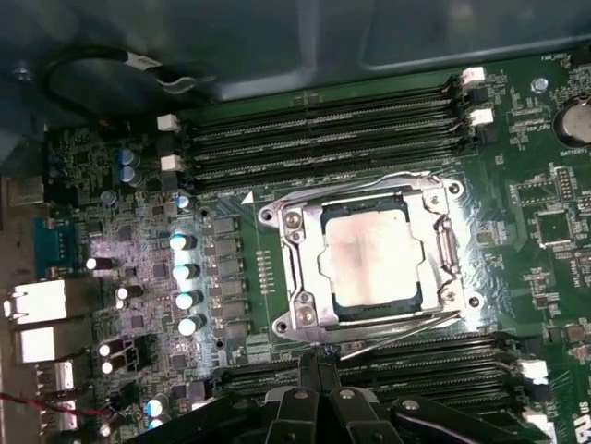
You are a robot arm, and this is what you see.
What's the distance from my viewpoint to point x=389, y=30? Answer in a sentence.

Its depth is about 15.3cm.

Do you have the green motherboard in sight?

yes

From this vantage point, how far off is the cpu? Tell me briefly.

Maybe 17.4cm.

Distance, point x=98, y=284 to point x=122, y=282? Tell me briefly.

Looks like 1.2cm.

